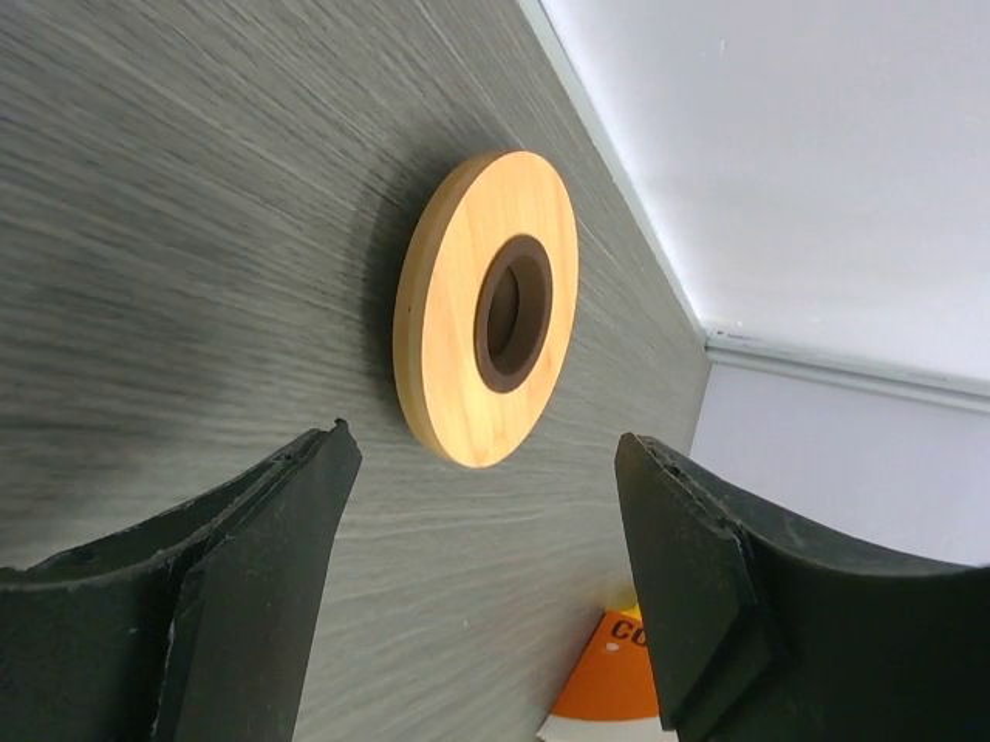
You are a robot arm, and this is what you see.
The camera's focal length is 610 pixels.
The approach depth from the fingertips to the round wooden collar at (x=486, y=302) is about 2.9 inches.
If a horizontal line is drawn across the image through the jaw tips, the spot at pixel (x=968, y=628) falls below it.
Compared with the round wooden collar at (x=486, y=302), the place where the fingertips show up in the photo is lower.
